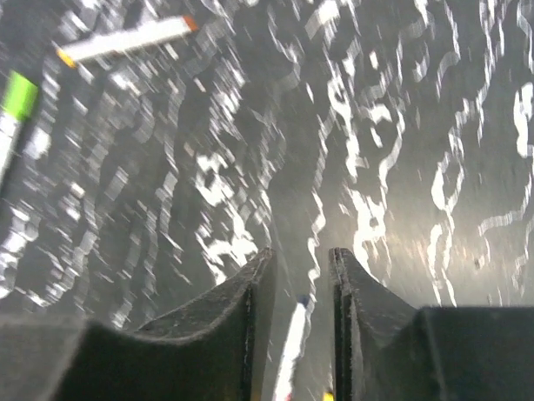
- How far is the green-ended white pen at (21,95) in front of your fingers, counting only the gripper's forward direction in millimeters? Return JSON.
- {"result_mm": 239}
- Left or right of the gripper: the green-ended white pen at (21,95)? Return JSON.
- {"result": "left"}
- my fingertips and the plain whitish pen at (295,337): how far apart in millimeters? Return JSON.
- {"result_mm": 151}
